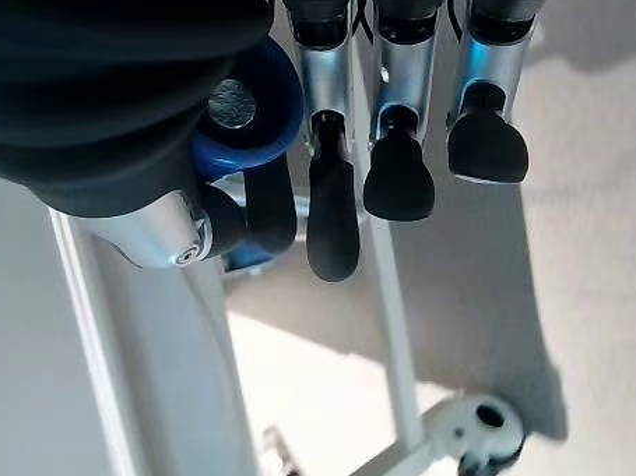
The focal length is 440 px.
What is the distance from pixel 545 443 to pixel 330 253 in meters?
0.669

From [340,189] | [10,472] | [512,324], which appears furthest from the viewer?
[512,324]

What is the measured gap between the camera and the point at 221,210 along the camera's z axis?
0.101 meters

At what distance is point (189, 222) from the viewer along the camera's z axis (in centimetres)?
9.4

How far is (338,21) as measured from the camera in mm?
113

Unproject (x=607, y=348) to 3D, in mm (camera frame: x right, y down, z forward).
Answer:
(359, 137, 532)

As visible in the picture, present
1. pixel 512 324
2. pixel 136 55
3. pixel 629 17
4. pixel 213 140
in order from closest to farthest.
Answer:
pixel 136 55, pixel 213 140, pixel 629 17, pixel 512 324

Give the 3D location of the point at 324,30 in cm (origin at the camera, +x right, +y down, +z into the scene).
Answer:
(0.2, -5.4, 11.3)

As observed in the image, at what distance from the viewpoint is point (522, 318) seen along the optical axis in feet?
2.020

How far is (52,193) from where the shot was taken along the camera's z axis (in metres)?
0.070

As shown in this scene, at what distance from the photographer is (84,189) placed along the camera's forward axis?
7.2 centimetres

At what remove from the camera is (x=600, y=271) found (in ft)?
1.704

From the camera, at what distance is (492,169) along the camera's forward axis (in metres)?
0.121

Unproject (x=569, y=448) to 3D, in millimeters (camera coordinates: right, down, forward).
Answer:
(345, 290, 594)

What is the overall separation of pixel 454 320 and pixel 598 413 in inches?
9.02

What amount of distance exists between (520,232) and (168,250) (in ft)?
1.910

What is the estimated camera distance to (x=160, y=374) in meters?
0.201

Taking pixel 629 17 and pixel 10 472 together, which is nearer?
pixel 10 472

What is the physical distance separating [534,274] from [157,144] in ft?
2.013

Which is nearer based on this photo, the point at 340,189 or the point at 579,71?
the point at 340,189

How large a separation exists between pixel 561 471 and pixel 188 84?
0.743 meters

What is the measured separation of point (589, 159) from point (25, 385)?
0.559 m
